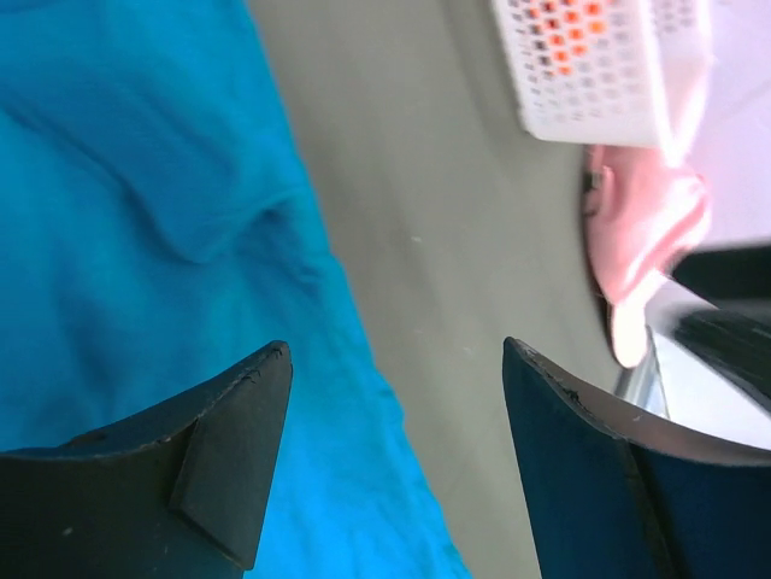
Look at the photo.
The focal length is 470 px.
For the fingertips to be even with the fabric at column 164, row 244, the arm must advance 2.1 centimeters.
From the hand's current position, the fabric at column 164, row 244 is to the left.
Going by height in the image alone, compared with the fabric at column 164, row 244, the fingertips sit lower.
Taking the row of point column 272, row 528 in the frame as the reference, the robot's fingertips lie above it.
